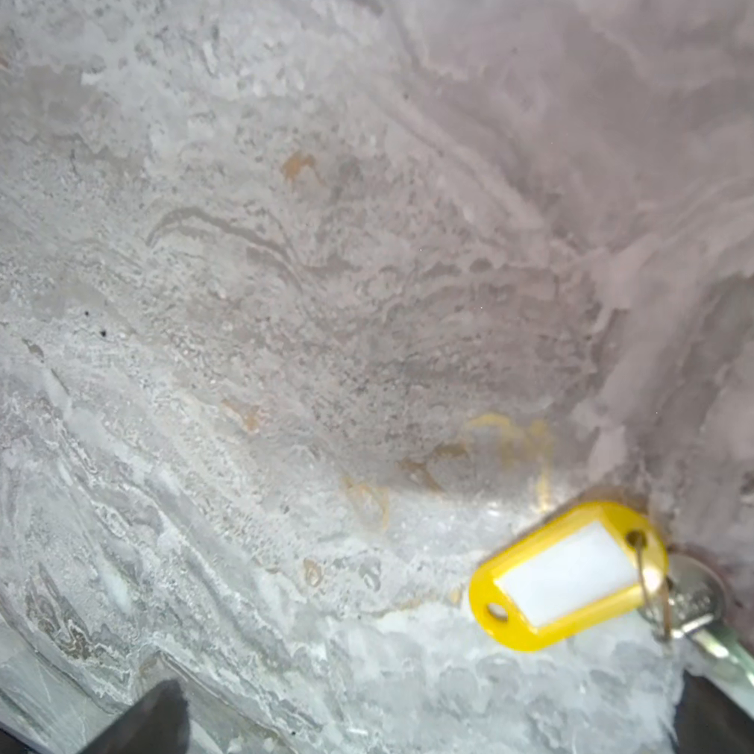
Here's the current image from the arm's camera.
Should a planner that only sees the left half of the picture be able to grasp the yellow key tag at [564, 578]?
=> No.
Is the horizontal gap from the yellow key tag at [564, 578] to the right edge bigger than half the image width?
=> No.
